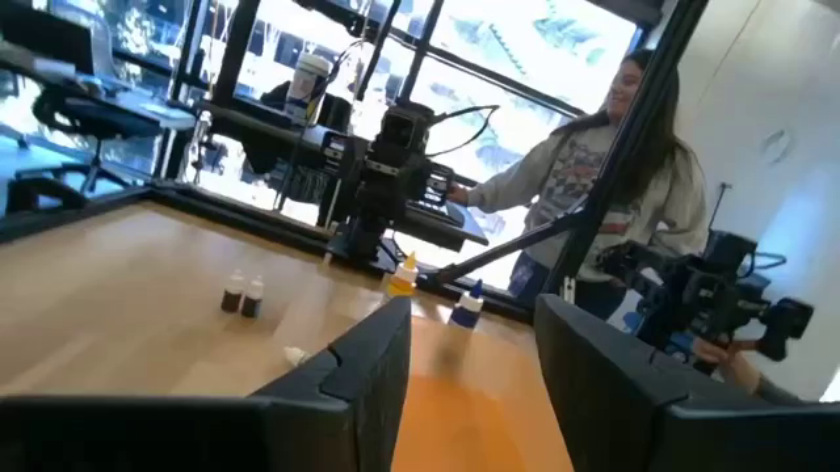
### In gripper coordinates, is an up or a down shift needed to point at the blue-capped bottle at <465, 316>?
down

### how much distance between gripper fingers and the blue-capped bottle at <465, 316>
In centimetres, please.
43.0

